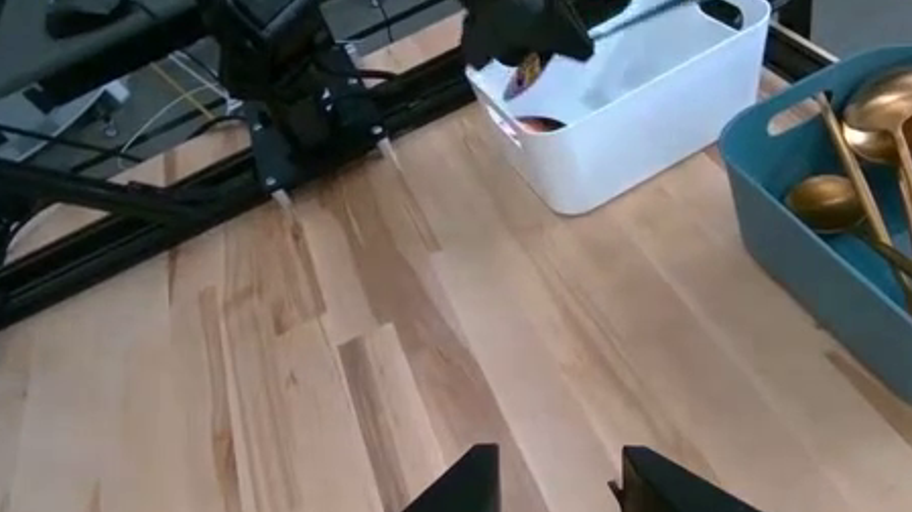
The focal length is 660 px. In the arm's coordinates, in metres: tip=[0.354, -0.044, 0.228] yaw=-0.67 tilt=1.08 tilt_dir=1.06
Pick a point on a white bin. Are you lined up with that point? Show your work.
White bin: pixel (644, 102)
Where the gripper would land if lowered straight down: below the picture
Offset right in the picture ≈ 0.041 m
Offset up in the picture ≈ 0.359 m
Picture right, in the arm's axes = (cos(yaw), sin(yaw)) = (cos(-0.67), sin(-0.67)) = (0.784, -0.621)
Picture up, in the arm's axes = (-sin(yaw), cos(yaw)) = (0.621, 0.784)
Move = offset right × picture right + offset up × picture up = 0.041 × (0.784, -0.621) + 0.359 × (0.621, 0.784) = (0.255, 0.256) m
Goal = tip + move = (0.354, -0.044) + (0.255, 0.256) = (0.609, 0.212) m
Length of the move = √(0.255² + 0.256²) = 0.361 m
Lined up (within 0.02 m)? 0.361 ≥ 0.02, so no
